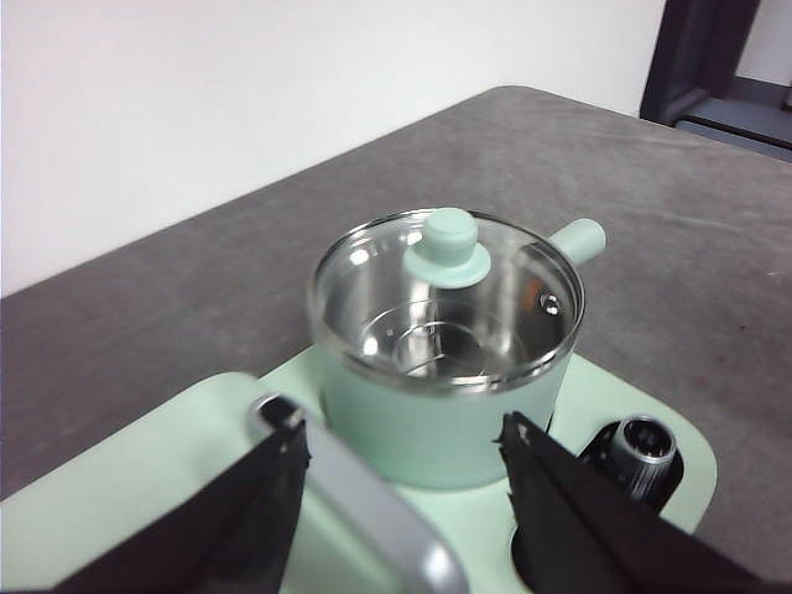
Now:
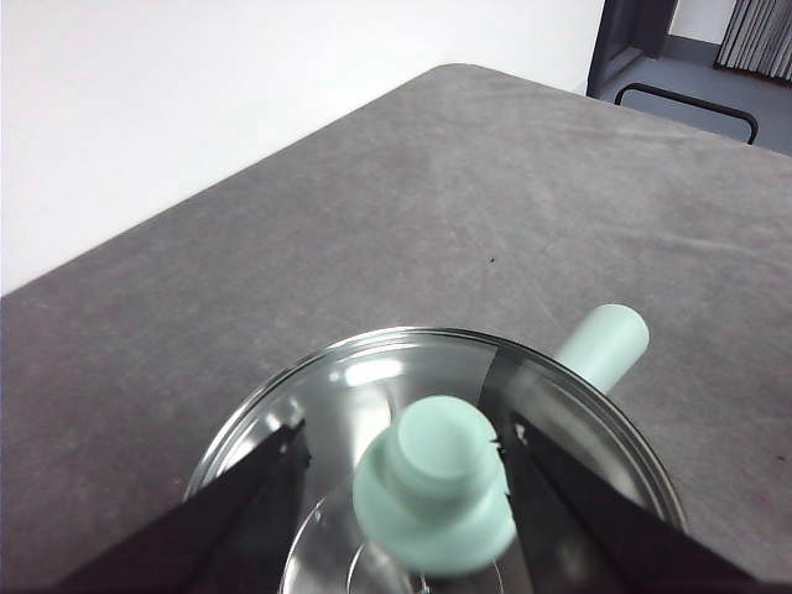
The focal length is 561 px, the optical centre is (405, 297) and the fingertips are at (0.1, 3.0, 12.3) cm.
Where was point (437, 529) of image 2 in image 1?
[446, 267]
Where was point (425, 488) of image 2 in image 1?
[440, 241]
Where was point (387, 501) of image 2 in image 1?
[421, 261]
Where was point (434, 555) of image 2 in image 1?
[444, 278]
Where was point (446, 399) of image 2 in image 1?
[456, 209]
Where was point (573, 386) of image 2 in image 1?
[542, 244]
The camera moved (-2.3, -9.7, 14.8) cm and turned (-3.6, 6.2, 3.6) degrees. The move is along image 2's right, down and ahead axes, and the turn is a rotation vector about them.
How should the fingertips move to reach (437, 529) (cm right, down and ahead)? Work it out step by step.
In image 1: (446, 267)
Lens distortion: small
Without the rotation = (446, 267) rotated by (3.6, -6.2, -3.6) degrees = (382, 231)
Parallax in y = 231 − 529 = -298 px
Pixels from centre = 231 − 297 = -66 px
Depth = (focal length × move down − pixels from centre × move ahead) ÷ parallax = (561 × (-9.7) − (-66) × 14.8) ÷ (-298) = (-5441.7 − (-976.8)) ÷ (-298) = -4464.9 ÷ (-298) = 15.0 cm
Right of the camera = (x − centre x) × depth ÷ focal length = (437 − 405) × 15.0 ÷ 561 = 0.9 cm
Down from the camera = (y − centre y) × depth ÷ focal length = (529 − 297) × 15.0 ÷ 561 = 6.2 cm
From the fingertips = (right, down, depth) − fingertips = (0.9, 6.2, 15.0) − (0.1, 3.0, 12.3) = (0.8, 3.2, 2.7) cm
Would the fingertips close on that exact spot? no
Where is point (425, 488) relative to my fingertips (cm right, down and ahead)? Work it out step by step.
In image 1: (440, 241)
Lens distortion: small
Without the rotation = (440, 241) rotated by (3.6, -6.2, -3.6) degrees = (375, 205)
Parallax in y = 205 − 488 = -283 px
Pixels from centre = 205 − 297 = -92 px
Depth = (focal length × move down − pixels from centre × move ahead) ÷ parallax = (561 × (-9.7) − (-92) × 14.8) ÷ (-283) = (-5441.7 − (-1361.6)) ÷ (-283) = -4080.1 ÷ (-283) = 14.4 cm
Right of the camera = (x − centre x) × depth ÷ focal length = (425 − 405) × 14.4 ÷ 561 = 0.5 cm
Down from the camera = (y − centre y) × depth ÷ focal length = (488 − 297) × 14.4 ÷ 561 = 4.9 cm
From the fingertips = (right, down, depth) − fingertips = (0.5, 4.9, 14.4) − (0.1, 3.0, 12.3) = (0.4, 1.9, 2.1) cm
Would the fingertips close on that exact spot? no
